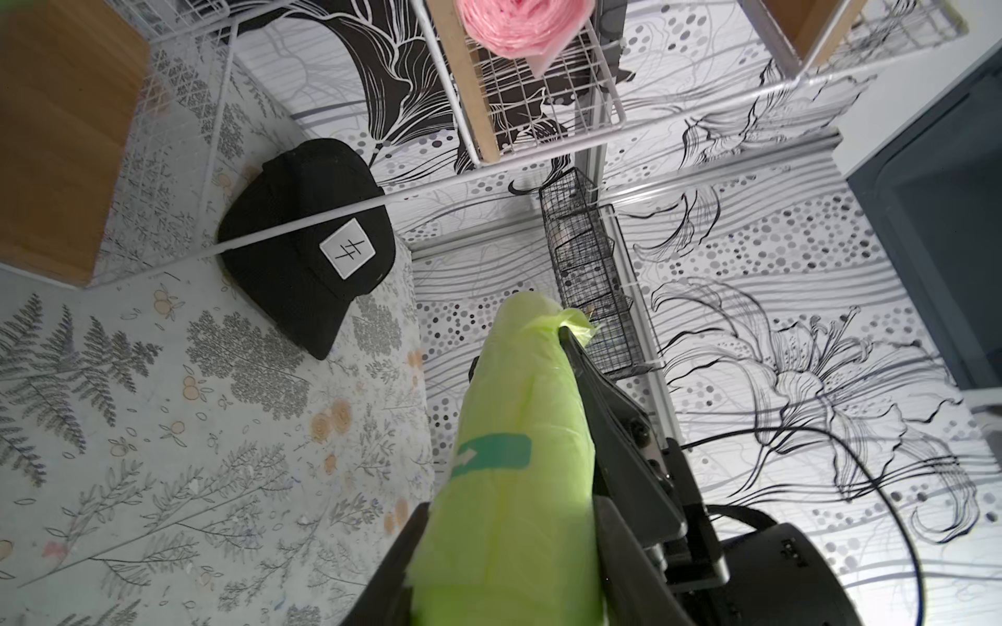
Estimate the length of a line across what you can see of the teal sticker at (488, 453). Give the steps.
Actual size ≈ 1.9 cm
Edges: (455, 458), (530, 448)
Size in pixels = √((530 - 455)² + (458 - 448)²) = 76 px
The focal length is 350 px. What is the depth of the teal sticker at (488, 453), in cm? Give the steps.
Distance = focal length × actual size / size in pixels = 350 × 1.9 / 76 = 8.8 cm
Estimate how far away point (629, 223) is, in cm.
77.1
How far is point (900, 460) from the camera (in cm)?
59.5
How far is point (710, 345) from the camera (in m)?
0.69
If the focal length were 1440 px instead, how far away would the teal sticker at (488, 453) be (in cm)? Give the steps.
Distance = focal length × actual size / size in pixels = 1440 × 1.9 / 76 = 36.0 cm
